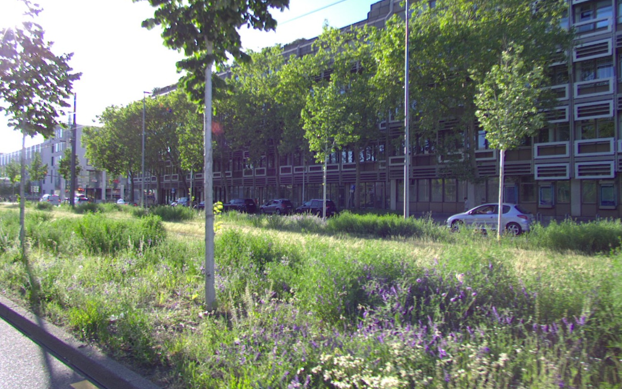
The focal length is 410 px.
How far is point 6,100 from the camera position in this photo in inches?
376

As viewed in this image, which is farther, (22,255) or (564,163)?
(564,163)

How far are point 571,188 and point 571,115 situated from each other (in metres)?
5.12

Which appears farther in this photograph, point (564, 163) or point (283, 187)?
point (283, 187)

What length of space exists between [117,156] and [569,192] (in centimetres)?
3859

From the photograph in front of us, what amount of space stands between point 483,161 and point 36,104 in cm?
3176

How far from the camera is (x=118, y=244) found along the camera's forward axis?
9021 mm

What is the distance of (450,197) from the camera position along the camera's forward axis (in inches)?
1570

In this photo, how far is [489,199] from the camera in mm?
34605

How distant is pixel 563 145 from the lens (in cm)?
3011

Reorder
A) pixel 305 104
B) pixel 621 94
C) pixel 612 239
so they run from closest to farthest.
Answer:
pixel 612 239
pixel 305 104
pixel 621 94

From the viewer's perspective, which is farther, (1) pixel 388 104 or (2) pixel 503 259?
(1) pixel 388 104

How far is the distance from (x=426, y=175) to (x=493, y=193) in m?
5.60

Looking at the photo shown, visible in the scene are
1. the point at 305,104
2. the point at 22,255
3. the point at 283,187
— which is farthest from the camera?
the point at 283,187

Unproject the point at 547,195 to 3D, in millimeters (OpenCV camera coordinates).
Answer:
(17721, 90, 31600)

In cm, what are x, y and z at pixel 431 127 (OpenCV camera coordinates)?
(710, -384, 2466)

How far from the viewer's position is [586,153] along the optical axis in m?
29.3

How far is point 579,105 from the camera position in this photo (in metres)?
29.4

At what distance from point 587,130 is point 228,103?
35.7 meters

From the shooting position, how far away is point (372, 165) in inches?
1769

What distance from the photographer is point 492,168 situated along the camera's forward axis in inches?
1314

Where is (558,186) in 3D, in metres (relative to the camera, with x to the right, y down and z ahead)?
(18.32, -0.56, 31.24)

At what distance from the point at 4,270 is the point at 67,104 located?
4379mm
